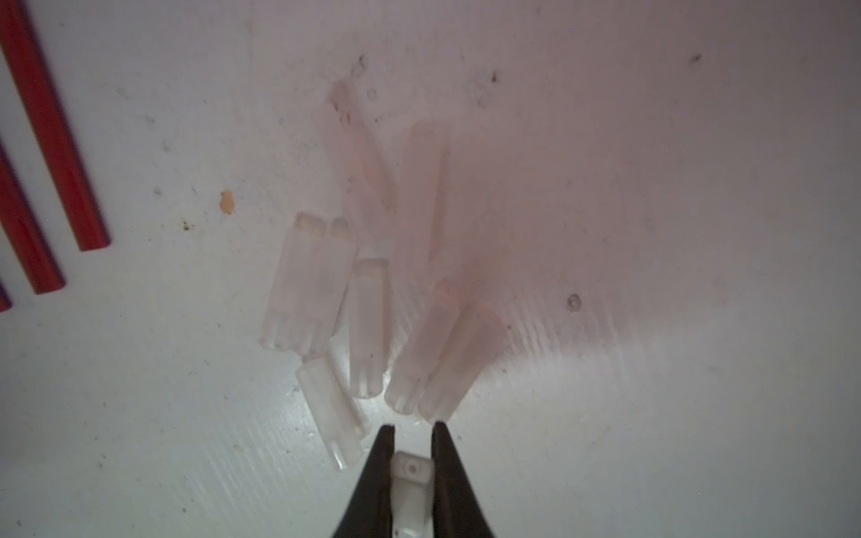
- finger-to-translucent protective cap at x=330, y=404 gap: 5 centimeters
